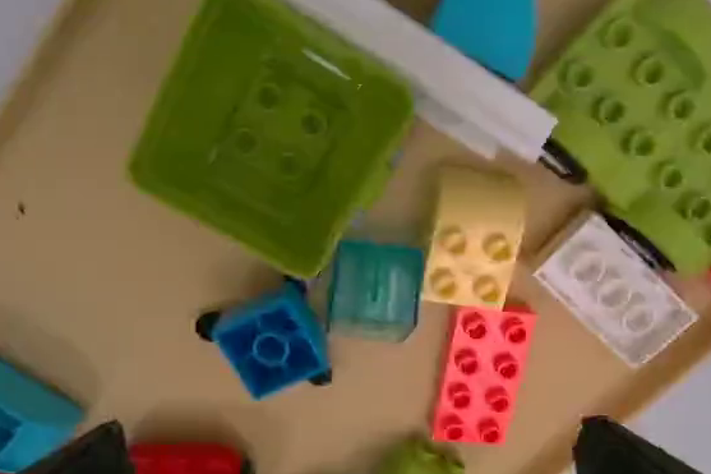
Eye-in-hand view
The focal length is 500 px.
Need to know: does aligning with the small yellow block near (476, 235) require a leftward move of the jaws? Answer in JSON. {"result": false}
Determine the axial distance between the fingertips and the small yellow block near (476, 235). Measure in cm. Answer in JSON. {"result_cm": 9.7}
